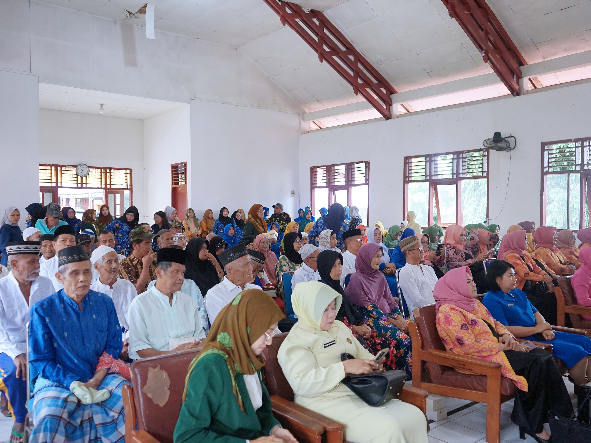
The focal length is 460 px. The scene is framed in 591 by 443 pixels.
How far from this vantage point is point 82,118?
11.8 metres

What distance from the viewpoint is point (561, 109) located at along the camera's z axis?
7715 mm

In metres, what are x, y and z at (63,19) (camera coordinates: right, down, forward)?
(-4.56, -3.98, 9.19)

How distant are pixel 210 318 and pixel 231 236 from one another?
5.72 m

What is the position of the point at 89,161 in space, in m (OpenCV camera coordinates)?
(-5.26, -1.53, 11.95)

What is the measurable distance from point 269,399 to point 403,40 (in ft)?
27.7

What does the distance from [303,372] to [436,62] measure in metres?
8.43

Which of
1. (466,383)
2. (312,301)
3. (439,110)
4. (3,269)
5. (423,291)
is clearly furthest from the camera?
(439,110)

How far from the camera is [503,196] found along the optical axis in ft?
28.1

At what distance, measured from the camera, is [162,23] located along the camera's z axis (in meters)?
10.1

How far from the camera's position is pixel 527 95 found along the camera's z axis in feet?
26.7

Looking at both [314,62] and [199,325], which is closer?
[199,325]

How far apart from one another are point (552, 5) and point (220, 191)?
7.79 m

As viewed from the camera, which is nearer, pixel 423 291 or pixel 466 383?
pixel 466 383

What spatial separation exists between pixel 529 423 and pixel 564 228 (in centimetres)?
617

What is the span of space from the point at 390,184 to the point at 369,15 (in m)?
3.66

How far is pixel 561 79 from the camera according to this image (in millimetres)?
8177

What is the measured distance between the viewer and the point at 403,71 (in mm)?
9707

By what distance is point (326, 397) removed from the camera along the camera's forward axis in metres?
2.13

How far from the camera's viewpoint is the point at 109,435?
7.15ft

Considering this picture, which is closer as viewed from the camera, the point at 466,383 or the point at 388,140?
the point at 466,383

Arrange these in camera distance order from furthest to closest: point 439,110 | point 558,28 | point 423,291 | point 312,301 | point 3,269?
1. point 439,110
2. point 558,28
3. point 423,291
4. point 3,269
5. point 312,301

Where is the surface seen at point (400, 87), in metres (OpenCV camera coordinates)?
(2.35, -3.01, 10.25)
